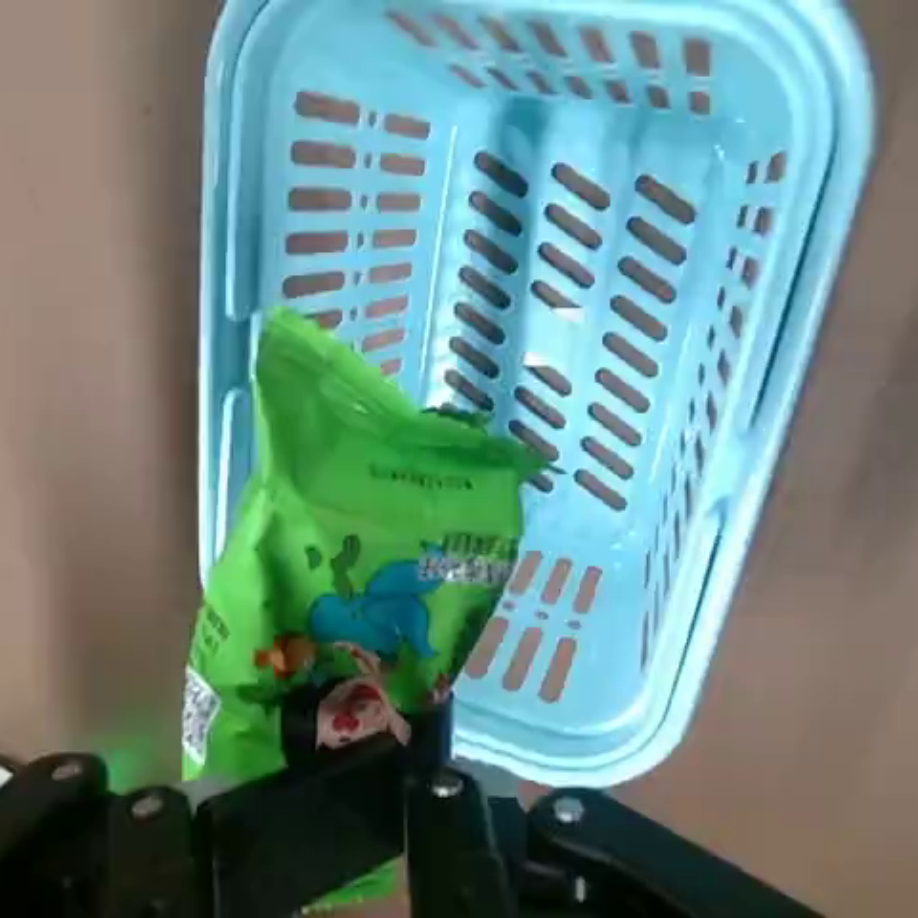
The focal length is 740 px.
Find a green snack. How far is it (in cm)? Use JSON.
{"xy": [362, 572], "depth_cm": 12.9}
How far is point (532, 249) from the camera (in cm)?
43.2
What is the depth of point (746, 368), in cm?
25.9
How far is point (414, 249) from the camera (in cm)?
43.0
